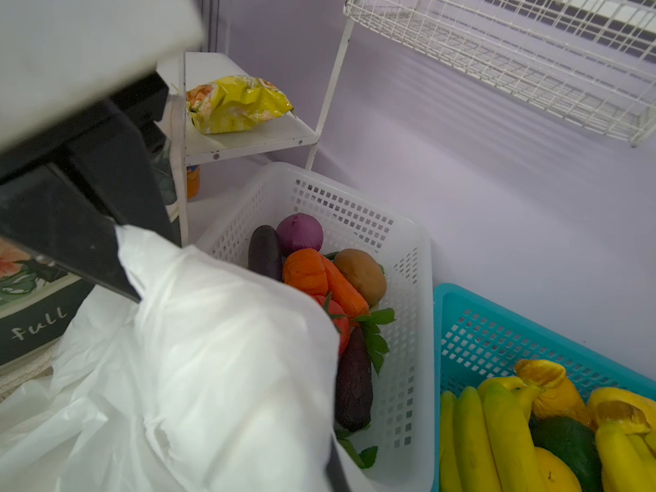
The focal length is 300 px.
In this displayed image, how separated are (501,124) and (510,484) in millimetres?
367

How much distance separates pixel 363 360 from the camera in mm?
349

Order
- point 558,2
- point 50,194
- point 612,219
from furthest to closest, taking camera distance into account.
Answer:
point 612,219 → point 558,2 → point 50,194

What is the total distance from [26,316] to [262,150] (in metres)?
0.277

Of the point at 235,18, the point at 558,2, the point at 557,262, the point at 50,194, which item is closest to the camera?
the point at 50,194

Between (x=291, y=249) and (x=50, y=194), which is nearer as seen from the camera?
(x=50, y=194)

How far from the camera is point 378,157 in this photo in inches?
20.73

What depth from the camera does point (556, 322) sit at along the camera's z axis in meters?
0.453

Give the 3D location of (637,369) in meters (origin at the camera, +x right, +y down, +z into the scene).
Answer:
(0.379, 0.142, 0.419)

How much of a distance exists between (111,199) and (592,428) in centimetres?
50.1

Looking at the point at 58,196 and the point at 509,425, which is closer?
the point at 58,196

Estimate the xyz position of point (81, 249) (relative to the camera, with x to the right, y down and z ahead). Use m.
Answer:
(-0.073, 0.001, 0.080)

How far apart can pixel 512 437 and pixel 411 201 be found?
1.049 ft

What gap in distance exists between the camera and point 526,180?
41.2 cm

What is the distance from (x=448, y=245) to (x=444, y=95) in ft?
0.696

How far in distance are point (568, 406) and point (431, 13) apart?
1.521 feet

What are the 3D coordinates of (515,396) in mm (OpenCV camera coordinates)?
(200, 152, 354)

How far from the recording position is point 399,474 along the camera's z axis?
0.807ft

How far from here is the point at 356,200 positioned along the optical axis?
470 mm

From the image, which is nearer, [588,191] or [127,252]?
[127,252]

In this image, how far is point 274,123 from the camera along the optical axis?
411mm

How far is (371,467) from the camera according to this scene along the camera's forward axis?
278 millimetres

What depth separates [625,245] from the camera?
1.246 feet
